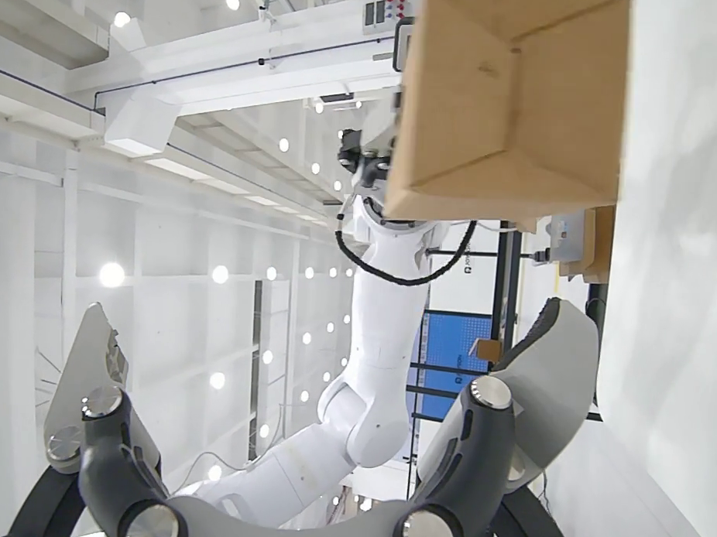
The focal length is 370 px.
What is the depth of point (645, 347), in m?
0.36
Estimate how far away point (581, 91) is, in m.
0.14
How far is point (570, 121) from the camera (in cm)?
14.4
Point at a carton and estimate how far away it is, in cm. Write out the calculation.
Pixel: (514, 103)
Opposite edges: (403, 94), (625, 114)
Apparent span = sqrt((625 - 403)^2 + (114 - 94)^2) = 223 px
Physical span: about 9.2 cm
Distance = focal length * physical span / apparent span = 370 * 9.2 / 223 = 15.3 cm
